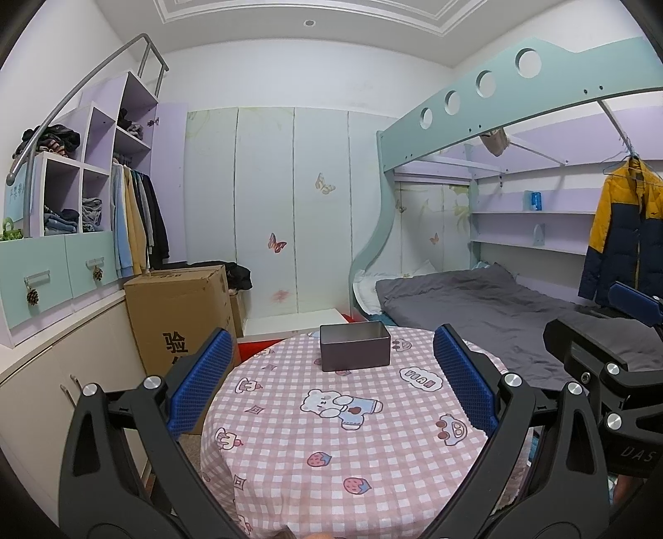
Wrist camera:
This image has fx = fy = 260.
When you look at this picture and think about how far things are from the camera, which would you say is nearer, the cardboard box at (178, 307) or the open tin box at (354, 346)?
The open tin box is nearer.
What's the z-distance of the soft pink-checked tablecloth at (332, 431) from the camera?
About 30.8 centimeters.
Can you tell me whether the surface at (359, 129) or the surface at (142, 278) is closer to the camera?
The surface at (142, 278).
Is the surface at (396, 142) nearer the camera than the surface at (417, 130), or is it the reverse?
The surface at (417, 130).
